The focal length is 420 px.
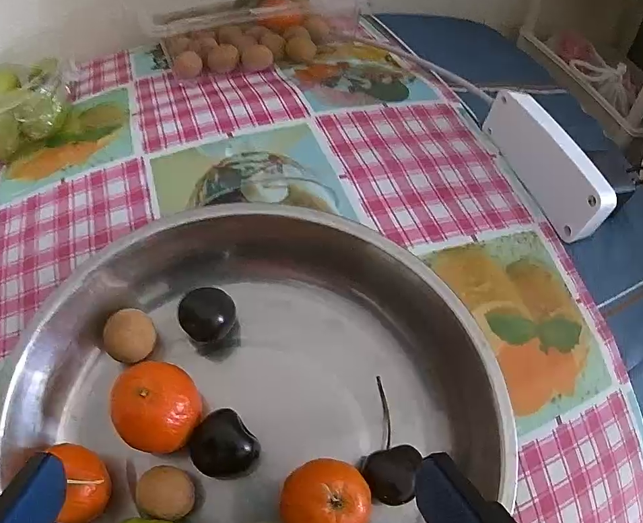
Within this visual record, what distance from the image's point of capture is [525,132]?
274 millimetres

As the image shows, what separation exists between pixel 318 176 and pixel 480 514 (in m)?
0.23

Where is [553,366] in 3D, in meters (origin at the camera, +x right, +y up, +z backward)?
(0.139, -0.053, -0.210)

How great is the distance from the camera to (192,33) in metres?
0.28

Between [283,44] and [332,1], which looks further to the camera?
[283,44]

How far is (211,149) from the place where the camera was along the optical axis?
0.27m

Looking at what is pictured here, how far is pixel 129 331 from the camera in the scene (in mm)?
177

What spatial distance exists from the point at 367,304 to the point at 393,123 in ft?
0.53

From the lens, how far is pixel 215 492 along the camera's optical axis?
0.16 m

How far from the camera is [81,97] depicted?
321 millimetres

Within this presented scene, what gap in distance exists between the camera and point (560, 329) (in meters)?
0.22

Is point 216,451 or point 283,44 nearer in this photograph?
point 216,451

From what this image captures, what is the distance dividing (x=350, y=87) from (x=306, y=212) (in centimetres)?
17.0

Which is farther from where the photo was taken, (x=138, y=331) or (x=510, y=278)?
(x=510, y=278)

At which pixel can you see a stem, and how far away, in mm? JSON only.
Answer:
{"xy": [387, 419], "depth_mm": 185}

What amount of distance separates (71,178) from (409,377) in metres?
0.26

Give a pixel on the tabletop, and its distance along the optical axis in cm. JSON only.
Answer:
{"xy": [409, 164], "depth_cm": 28.1}

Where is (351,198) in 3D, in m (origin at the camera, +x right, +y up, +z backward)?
(0.020, 0.040, -0.260)

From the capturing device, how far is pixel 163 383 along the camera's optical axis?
15.3 centimetres

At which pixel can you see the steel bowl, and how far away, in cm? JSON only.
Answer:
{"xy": [476, 346], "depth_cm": 17.6}
